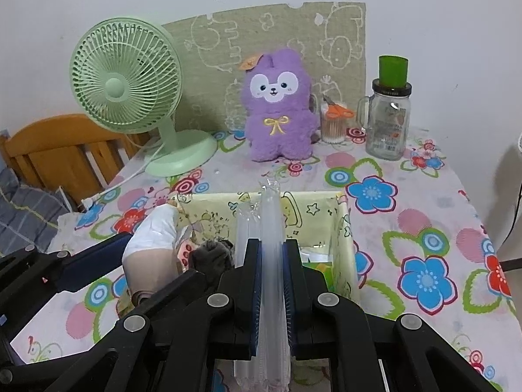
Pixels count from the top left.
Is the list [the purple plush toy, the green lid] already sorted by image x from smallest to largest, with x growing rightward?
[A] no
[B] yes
B
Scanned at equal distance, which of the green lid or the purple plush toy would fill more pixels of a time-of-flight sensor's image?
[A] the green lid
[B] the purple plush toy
B
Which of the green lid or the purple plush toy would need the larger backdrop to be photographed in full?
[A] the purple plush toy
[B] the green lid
A
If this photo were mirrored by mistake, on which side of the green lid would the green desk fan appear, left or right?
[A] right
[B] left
A
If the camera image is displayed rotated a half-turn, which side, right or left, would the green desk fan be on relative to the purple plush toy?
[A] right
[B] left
A
